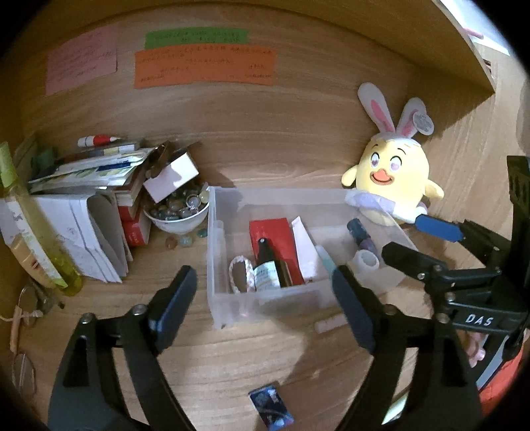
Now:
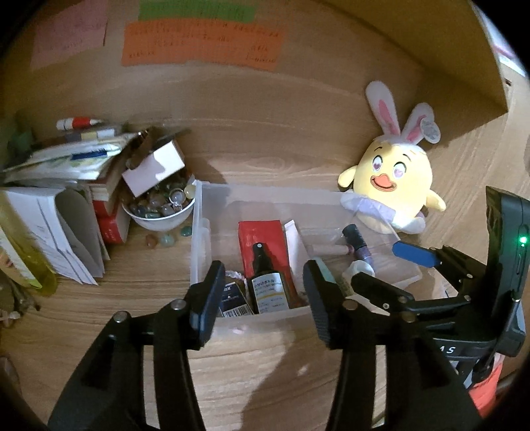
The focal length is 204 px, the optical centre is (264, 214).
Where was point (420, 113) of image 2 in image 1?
[412, 107]
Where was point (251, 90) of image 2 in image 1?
[252, 104]
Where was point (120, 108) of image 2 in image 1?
[137, 126]
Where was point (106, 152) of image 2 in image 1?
[129, 163]
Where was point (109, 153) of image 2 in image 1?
[132, 164]
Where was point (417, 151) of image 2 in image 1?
[412, 143]
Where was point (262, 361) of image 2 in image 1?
[274, 344]
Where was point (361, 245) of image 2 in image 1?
[365, 237]
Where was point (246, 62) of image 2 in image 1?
[245, 79]
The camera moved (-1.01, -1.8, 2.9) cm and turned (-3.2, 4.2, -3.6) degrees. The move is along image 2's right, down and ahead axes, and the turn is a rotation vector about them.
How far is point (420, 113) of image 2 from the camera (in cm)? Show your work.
In image 1: (412, 107)
Lens distortion: too large to triangulate
Estimated depth: about 27.5 cm
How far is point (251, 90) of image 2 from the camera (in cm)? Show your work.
In image 1: (252, 104)
Lens distortion: too large to triangulate
Estimated depth: about 24.5 cm
